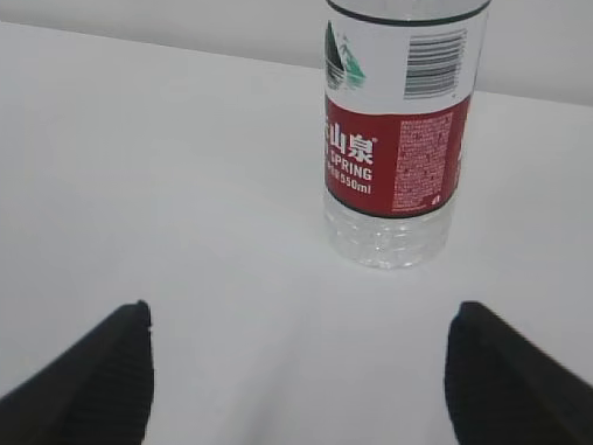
Now determine: the point at x=273, y=190 or the bottle at x=399, y=109, which is farther from the camera?
It would be the point at x=273, y=190.

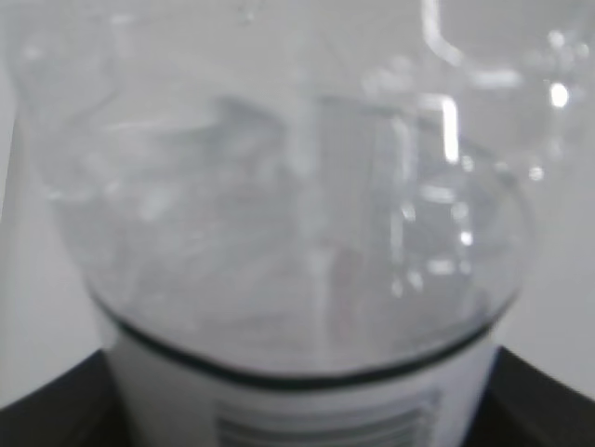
Now determine: the point at x=27, y=300 or the point at x=581, y=335, which is farther from the camera?
It would be the point at x=27, y=300.

